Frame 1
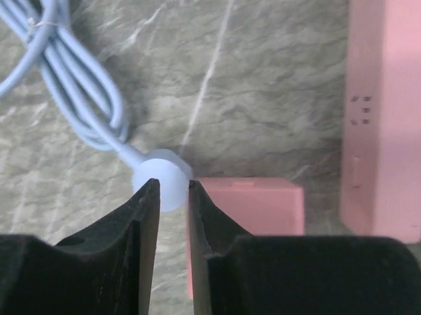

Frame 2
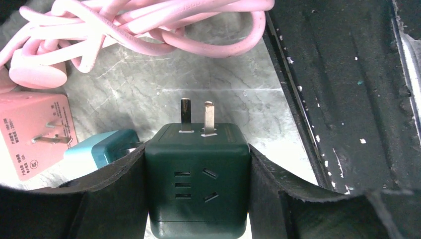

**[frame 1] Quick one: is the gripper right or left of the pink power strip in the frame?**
Left.

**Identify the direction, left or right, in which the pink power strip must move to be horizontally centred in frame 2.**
Right.

